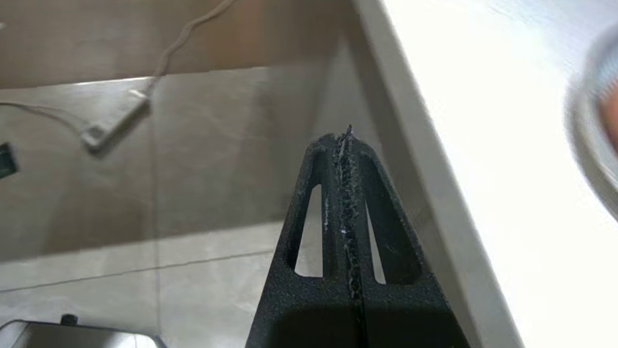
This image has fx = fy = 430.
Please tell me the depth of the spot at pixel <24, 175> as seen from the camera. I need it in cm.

111.3 centimetres.

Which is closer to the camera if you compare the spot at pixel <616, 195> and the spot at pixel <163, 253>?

The spot at pixel <616, 195>.

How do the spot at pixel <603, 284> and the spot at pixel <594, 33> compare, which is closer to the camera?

The spot at pixel <603, 284>.

